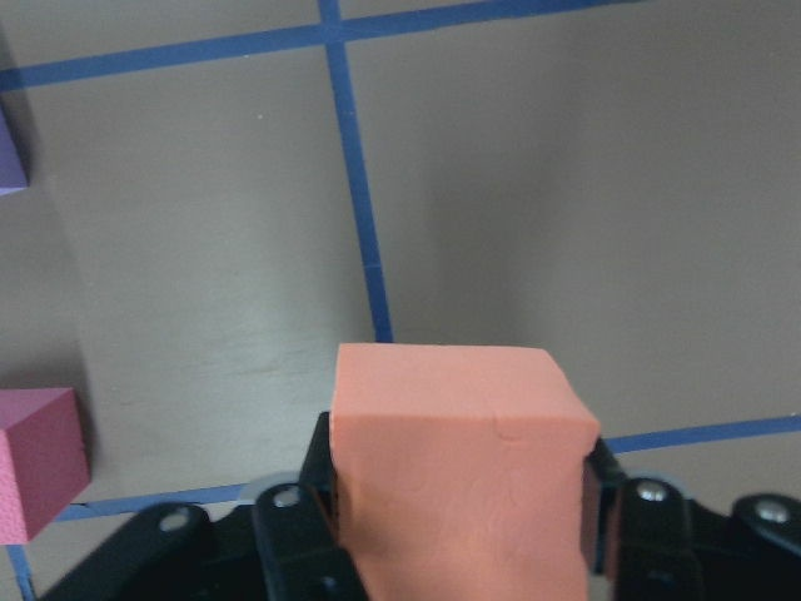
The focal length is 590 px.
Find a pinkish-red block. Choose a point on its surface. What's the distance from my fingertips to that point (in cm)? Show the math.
Where the fingertips would meet: at (452, 440), depth ≈ 15.9 cm
Pinkish-red block: at (43, 457), depth ≈ 29.6 cm
Ahead = object depth - fingertip depth = 29.6 - 15.9 = 13.7 cm
Right of the fingertips ≈ -19.8 cm
Down from the fingertips ≈ 4.2 cm
Total distance = sqrt(ahead^2 + right^2 + down^2) = sqrt(13.7^2 + (-19.8)^2 + 4.2^2) = 24.4 cm
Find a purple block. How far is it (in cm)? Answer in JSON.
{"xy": [13, 175], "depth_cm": 29.2}
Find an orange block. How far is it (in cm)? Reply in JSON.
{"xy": [459, 443], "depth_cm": 13.6}
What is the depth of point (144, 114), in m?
0.30
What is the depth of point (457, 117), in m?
0.30
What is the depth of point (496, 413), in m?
0.14
